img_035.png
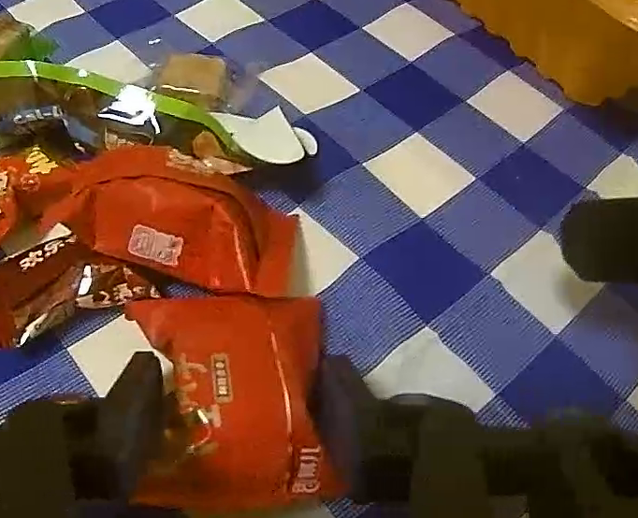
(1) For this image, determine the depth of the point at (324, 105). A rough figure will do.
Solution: Looking through the camera, the point at (324, 105) is about 245 mm away.
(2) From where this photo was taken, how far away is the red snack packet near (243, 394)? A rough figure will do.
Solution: The range from the camera to the red snack packet near (243, 394) is 142 mm.
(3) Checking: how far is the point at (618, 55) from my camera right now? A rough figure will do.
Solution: From the viewpoint of this photo, the point at (618, 55) is 220 mm away.
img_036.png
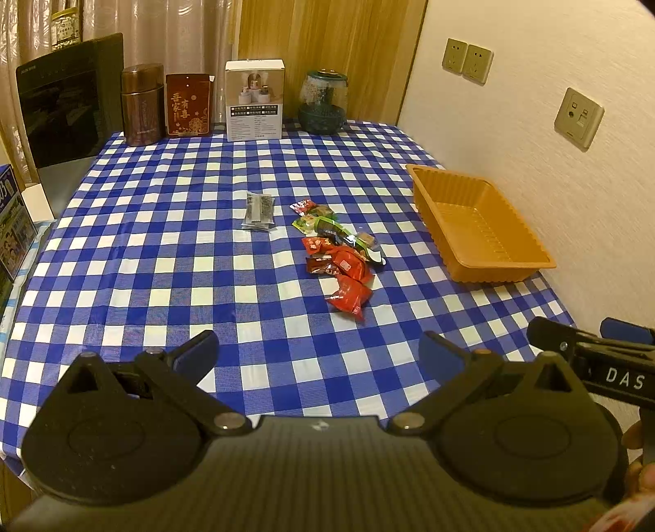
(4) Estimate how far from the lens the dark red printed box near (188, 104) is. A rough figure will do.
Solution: The depth of the dark red printed box near (188, 104) is 605 mm.
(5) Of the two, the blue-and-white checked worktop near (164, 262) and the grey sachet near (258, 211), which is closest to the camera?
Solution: From the camera's viewpoint, the closer of the blue-and-white checked worktop near (164, 262) and the grey sachet near (258, 211) is the blue-and-white checked worktop.
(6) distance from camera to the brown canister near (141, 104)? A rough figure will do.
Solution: The camera is separated from the brown canister near (141, 104) by 551 mm.
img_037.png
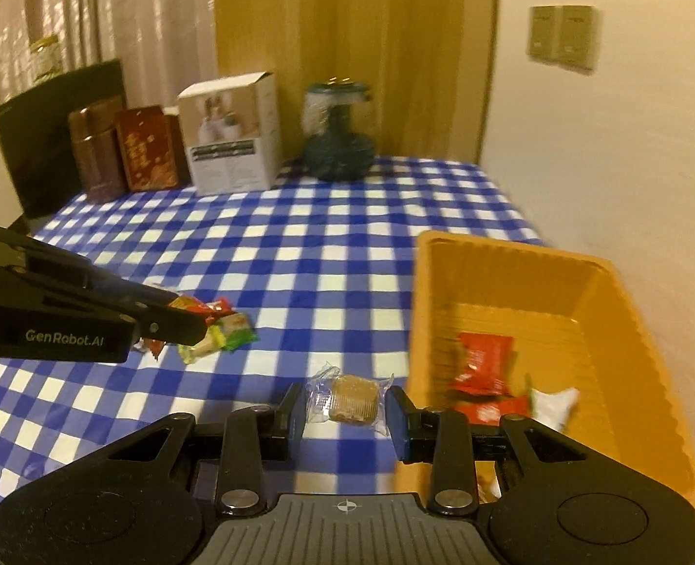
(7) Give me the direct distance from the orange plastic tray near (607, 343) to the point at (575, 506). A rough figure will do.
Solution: Measured point to point, the orange plastic tray near (607, 343) and the point at (575, 506) are 306 mm apart.
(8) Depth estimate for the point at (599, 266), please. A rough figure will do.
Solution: The image puts the point at (599, 266) at a depth of 309 mm.
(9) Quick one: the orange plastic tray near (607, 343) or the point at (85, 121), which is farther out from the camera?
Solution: Comparing how far the point at (85, 121) and the orange plastic tray near (607, 343) are from the camera, the farther is the point at (85, 121).
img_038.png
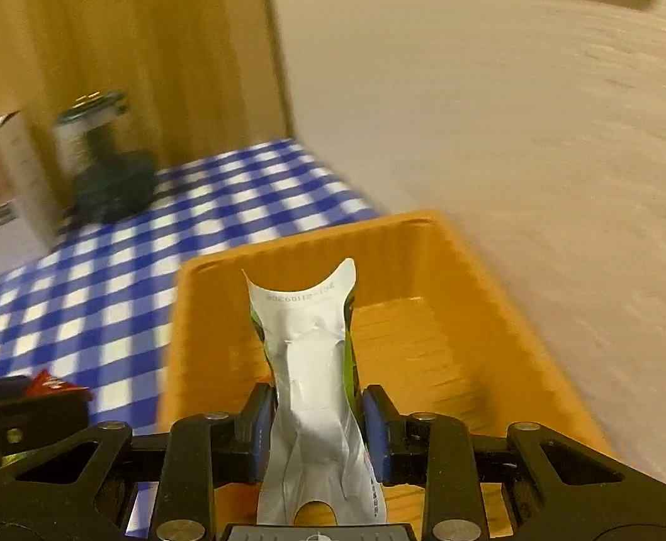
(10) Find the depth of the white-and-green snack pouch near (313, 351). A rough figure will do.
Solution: Along the camera's viewing axis, the white-and-green snack pouch near (313, 351) is 146 mm out.
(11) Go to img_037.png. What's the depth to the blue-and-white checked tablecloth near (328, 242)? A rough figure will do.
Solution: The blue-and-white checked tablecloth near (328, 242) appears at a camera distance of 451 mm.
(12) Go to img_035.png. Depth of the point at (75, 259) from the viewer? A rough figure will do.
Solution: The scene depth at the point at (75, 259) is 181 mm.
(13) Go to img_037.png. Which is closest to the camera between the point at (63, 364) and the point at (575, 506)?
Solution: Of the point at (63, 364) and the point at (575, 506), the lower depth value goes to the point at (575, 506).
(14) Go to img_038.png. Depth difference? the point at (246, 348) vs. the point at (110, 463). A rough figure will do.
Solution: The depth of the point at (246, 348) minus the depth of the point at (110, 463) comes out to 294 mm.
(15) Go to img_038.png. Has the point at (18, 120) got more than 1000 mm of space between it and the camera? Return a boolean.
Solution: False
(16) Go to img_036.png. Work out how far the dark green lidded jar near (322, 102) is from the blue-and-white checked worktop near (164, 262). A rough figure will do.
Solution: Going straight from the dark green lidded jar near (322, 102) to the blue-and-white checked worktop near (164, 262) covers 539 mm.
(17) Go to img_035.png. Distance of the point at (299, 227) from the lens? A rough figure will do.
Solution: Relative to the camera, the point at (299, 227) sits at a depth of 211 mm.
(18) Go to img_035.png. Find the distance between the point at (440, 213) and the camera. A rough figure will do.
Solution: The estimated depth of the point at (440, 213) from the camera is 218 mm.
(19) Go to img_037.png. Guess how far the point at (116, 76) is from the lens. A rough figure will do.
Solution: The estimated depth of the point at (116, 76) from the camera is 786 mm.
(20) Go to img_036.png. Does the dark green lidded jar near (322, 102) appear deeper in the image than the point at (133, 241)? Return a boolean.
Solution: True
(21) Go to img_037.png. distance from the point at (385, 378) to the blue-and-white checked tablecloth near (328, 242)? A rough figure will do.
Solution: The vector from the point at (385, 378) to the blue-and-white checked tablecloth near (328, 242) has a length of 214 mm.
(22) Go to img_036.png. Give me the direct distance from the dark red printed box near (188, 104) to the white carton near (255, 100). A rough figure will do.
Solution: Straight-line distance, the dark red printed box near (188, 104) to the white carton near (255, 100): 160 mm.
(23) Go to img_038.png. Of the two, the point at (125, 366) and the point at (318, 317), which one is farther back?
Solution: Comparing the point at (125, 366) with the point at (318, 317), the object at greater depth is the point at (125, 366).
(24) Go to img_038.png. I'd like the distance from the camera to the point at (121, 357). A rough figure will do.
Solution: Relative to the camera, the point at (121, 357) sits at a depth of 375 mm.
